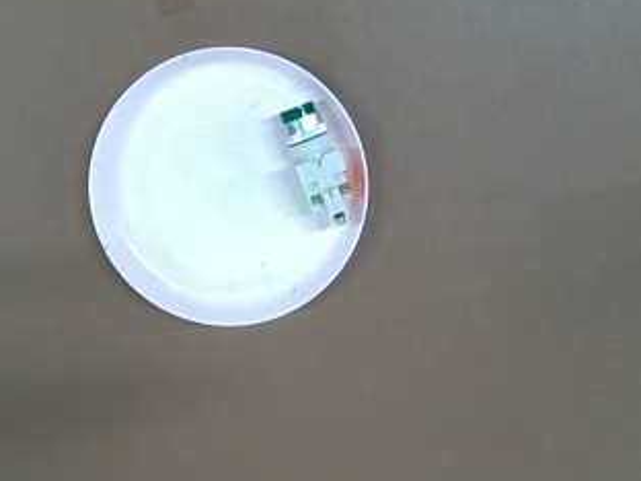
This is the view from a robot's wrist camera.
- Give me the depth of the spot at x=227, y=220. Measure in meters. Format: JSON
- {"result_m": 0.544}
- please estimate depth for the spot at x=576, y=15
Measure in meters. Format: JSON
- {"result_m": 0.544}
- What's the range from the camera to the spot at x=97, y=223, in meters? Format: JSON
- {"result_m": 0.527}
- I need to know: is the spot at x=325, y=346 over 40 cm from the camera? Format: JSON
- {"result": true}
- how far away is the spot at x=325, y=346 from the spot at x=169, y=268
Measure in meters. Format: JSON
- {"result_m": 0.123}
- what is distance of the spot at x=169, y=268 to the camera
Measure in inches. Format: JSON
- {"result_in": 21.5}
